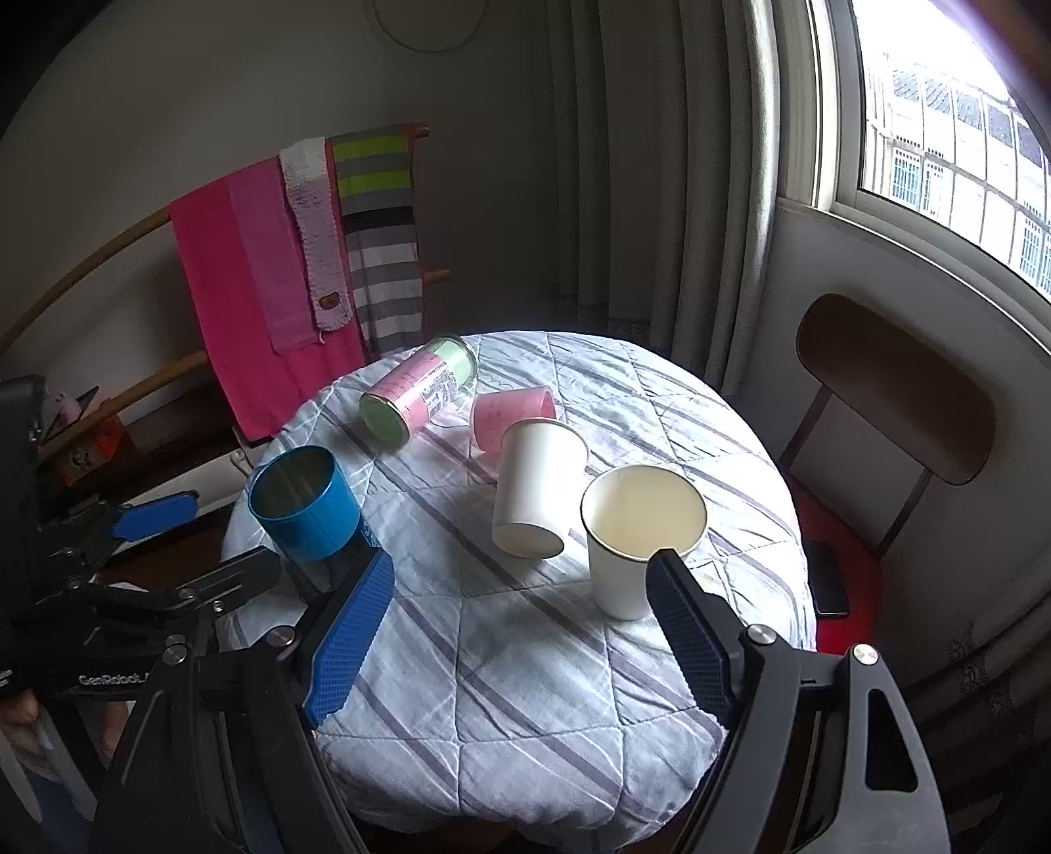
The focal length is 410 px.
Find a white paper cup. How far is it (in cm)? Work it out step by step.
Pixel: (545, 454)
Endpoints: (531, 557), (548, 418)
Size in pixels = √((548 - 531)² + (557 - 418)²) = 140 px
Real size ≈ 10.3 cm
Depth = focal length · real size / size in pixels = 410 · 10.3 / 140 = 30.2 cm
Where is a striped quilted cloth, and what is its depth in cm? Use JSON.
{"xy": [501, 698], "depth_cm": 21.4}
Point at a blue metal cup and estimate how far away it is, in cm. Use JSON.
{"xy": [304, 485], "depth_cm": 24.5}
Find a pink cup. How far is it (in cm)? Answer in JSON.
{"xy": [498, 410], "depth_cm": 35.3}
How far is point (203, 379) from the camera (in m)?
1.198
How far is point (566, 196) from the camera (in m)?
1.073
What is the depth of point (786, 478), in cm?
71.5
